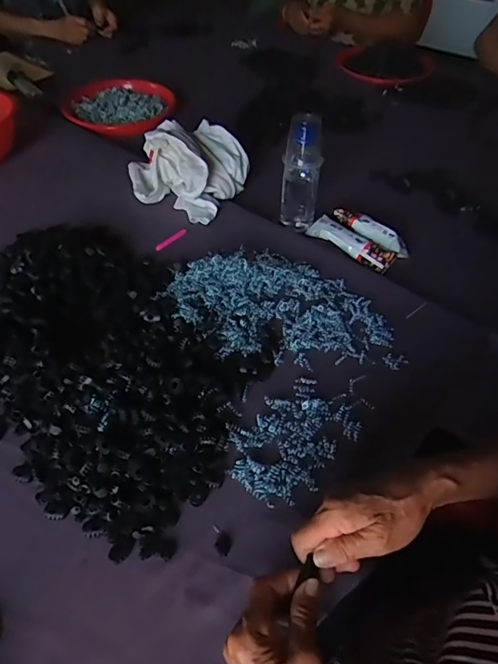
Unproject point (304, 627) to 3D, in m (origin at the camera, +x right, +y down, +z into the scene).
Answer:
(0.039, 0.211, 0.329)

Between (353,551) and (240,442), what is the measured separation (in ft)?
0.628

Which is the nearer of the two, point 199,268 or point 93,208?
point 199,268

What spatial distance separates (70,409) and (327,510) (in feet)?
0.983

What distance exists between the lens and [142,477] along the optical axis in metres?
0.470

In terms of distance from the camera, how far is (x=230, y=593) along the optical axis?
42.1 cm

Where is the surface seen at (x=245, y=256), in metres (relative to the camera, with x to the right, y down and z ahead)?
(-0.005, -0.118, 0.719)

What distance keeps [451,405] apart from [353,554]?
427 mm

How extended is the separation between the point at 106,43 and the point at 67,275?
3.835 ft

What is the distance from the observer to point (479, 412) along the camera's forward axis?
69.6 cm

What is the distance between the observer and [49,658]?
1.265 ft

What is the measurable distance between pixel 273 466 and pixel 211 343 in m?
0.180

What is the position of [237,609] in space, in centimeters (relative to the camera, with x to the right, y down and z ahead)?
(-1.0, 24.7, 41.1)

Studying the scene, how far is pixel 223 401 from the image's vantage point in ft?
1.806

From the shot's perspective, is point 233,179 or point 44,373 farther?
point 233,179

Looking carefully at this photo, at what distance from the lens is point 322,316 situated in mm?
643

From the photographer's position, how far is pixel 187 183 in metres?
0.785

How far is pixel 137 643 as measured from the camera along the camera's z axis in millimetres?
394

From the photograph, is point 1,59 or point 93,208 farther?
point 1,59

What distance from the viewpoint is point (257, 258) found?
2.354ft

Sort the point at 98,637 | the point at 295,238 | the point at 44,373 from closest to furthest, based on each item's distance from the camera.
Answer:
the point at 98,637, the point at 44,373, the point at 295,238

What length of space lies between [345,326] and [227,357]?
17.1 cm

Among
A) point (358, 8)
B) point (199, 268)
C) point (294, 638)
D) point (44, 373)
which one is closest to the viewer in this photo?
point (294, 638)
